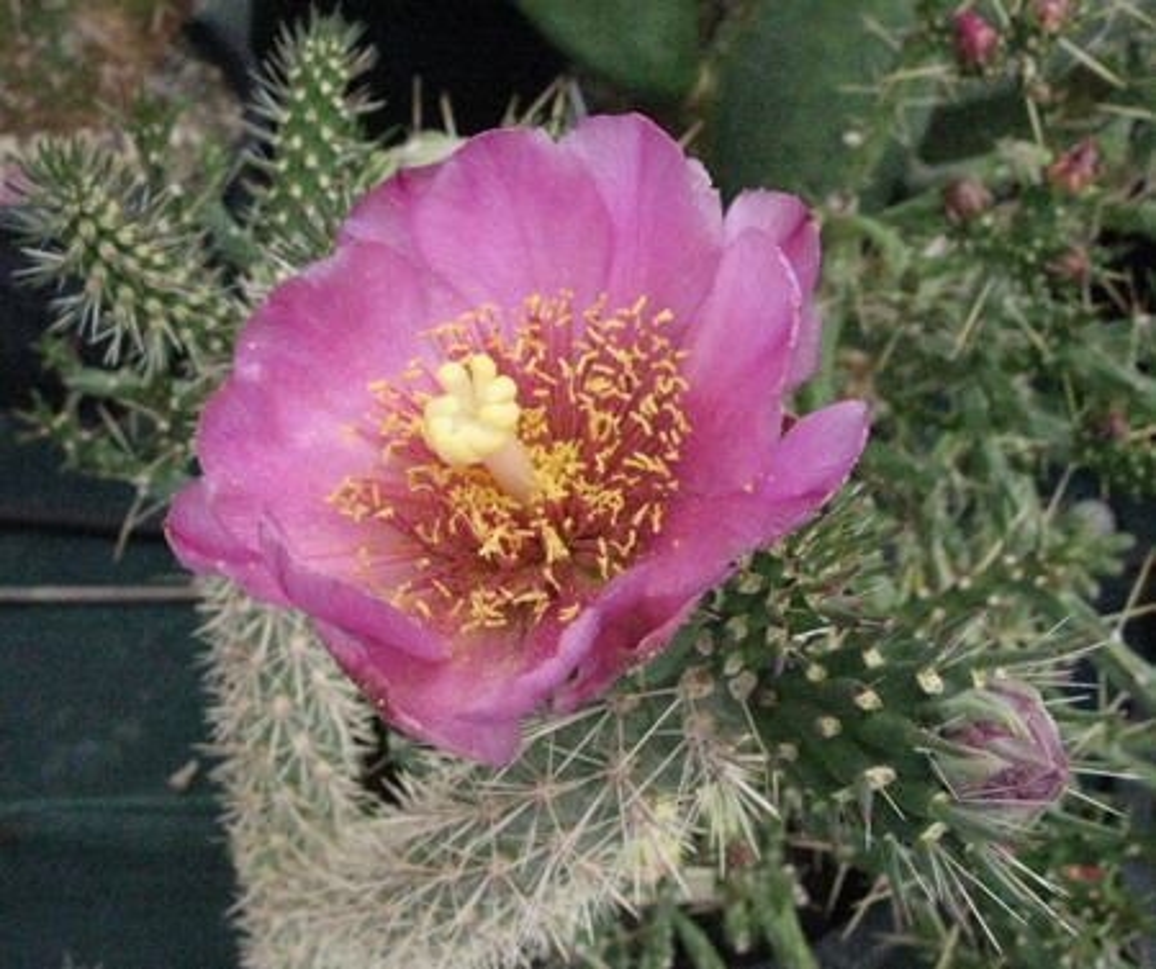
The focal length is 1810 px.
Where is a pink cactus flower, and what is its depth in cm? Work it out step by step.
Pixel: (517, 425)
Edge pixels: (265, 600), (805, 214)
Size in the image = sqrt((805 - 265)**2 + (600 - 214)**2) = 664 px
Real size ~ 6.9 cm
Depth = focal length * real size / size in the image = 1810 * 6.9 / 664 = 18.8 cm
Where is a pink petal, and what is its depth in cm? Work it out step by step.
Pixel: (312, 399)
Edge pixels: (255, 548), (373, 245)
Size in the image = sqrt((373 - 255)**2 + (548 - 245)**2) = 325 px
Real size ~ 3.4 cm
Depth = focal length * real size / size in the image = 1810 * 3.4 / 325 = 18.9 cm
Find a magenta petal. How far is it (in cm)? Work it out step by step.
Pixel: (712, 546)
Edge pixels: (556, 697), (864, 407)
Size in the image = sqrt((864 - 556)**2 + (697 - 407)**2) = 423 px
Real size ~ 3.9 cm
Depth = focal length * real size / size in the image = 1810 * 3.9 / 423 = 16.7 cm
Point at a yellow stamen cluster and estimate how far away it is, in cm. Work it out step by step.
Pixel: (522, 463)
Edge pixels: (386, 597), (669, 320)
Size in the image = sqrt((669 - 386)**2 + (597 - 320)**2) = 396 px
Real size ~ 4.3 cm
Depth = focal length * real size / size in the image = 1810 * 4.3 / 396 = 19.7 cm
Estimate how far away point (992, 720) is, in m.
0.17
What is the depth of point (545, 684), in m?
0.16
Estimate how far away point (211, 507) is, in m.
0.18
